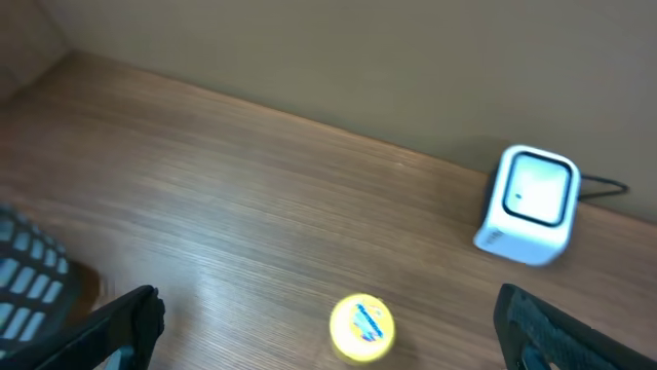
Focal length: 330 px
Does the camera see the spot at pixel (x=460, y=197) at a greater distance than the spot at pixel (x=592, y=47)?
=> yes
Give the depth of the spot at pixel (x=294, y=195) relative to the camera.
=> It's 0.47 m away.
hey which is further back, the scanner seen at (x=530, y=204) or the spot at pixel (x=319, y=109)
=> The spot at pixel (x=319, y=109) sits farther back.
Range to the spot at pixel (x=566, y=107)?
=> 0.39 m or so.
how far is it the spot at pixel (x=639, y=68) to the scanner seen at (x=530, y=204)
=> Straight line: 0.17 m.
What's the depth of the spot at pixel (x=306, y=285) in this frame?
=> The depth is 0.40 m.
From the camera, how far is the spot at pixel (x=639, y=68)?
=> 0.33 m.
